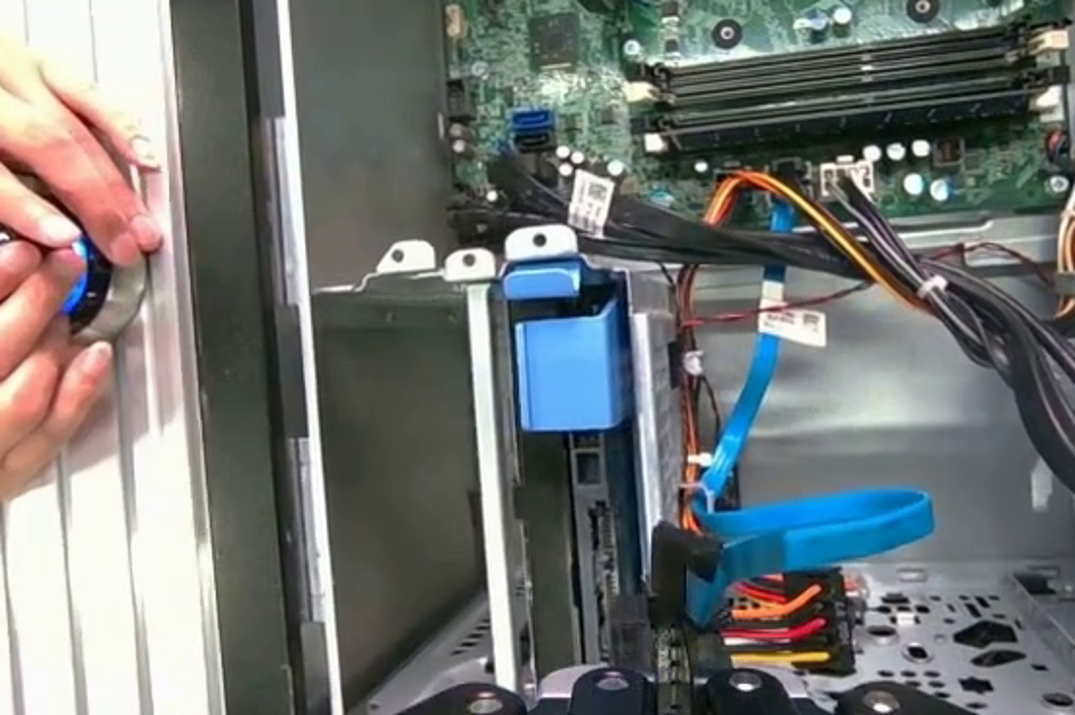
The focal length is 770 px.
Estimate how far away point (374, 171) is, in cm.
25.9
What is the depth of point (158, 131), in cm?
38.8
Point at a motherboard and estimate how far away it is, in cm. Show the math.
Location: (665, 24)
Edge pixels: (446, 37), (1064, 37)
Span in the image = 1064 - 446 = 618 px
Physical span: about 24.3 cm
Depth = focal length * physical span / span in the image = 770 * 24.3 / 618 = 30.3 cm
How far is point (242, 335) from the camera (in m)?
0.180
